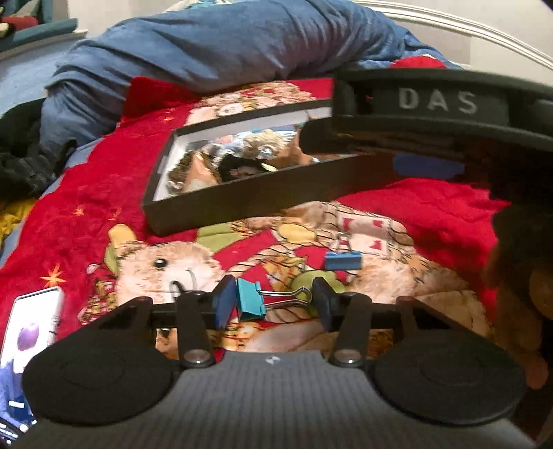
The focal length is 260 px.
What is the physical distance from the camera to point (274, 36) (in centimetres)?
57.5

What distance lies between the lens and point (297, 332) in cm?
14.5

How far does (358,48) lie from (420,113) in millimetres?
855

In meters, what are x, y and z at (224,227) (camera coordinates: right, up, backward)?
(-0.045, -0.007, -0.230)

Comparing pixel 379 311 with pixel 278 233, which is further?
pixel 278 233

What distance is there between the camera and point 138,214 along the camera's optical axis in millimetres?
257

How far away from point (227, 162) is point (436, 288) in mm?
219

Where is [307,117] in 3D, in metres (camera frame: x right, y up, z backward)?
(0.055, 0.167, -0.397)

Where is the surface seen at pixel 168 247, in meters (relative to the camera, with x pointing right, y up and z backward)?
(-0.094, -0.025, -0.217)

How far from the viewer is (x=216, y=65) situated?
596mm

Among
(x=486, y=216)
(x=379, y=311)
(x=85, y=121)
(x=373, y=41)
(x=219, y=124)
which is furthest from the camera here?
(x=373, y=41)

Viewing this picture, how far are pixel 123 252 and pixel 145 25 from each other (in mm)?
682

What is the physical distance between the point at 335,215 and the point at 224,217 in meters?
0.10

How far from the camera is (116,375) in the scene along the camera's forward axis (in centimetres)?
4.5

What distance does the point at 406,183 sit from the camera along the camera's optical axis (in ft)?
0.80

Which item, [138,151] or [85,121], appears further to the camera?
[85,121]

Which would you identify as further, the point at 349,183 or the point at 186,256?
the point at 349,183

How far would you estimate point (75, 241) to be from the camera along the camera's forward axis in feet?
0.73

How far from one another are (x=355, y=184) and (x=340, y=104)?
0.18 metres

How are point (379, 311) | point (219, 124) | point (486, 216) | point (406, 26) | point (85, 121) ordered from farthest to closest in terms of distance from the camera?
point (406, 26) > point (85, 121) > point (219, 124) > point (486, 216) > point (379, 311)

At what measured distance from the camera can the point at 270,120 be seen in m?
0.39

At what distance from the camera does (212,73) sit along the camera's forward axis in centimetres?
61.0

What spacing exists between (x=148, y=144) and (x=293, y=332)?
1.406 feet
